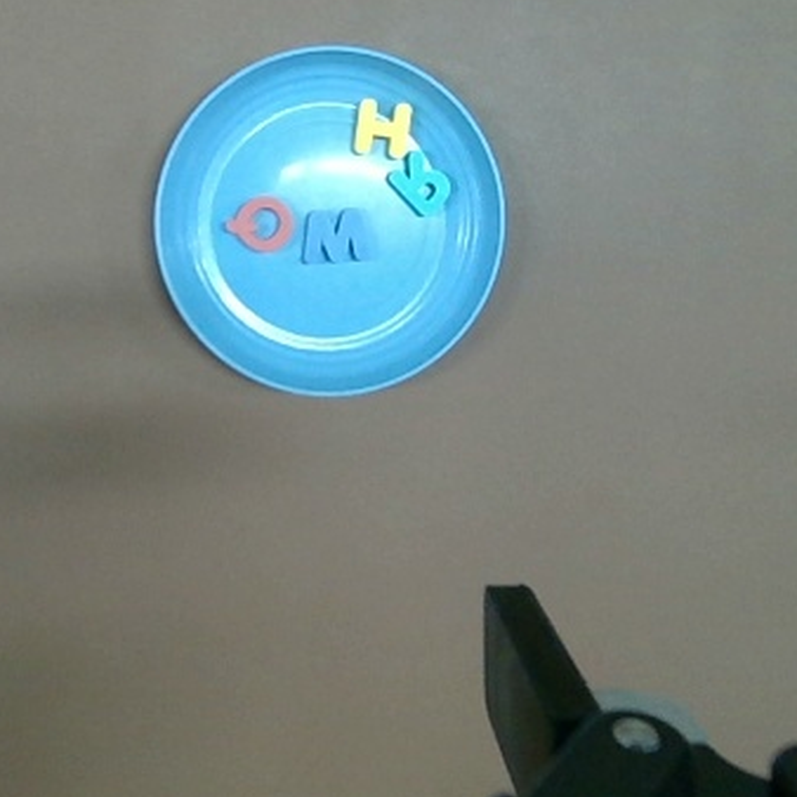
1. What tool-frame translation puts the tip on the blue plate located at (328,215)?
Right: 44 mm, up: 47 mm, forward: 380 mm.
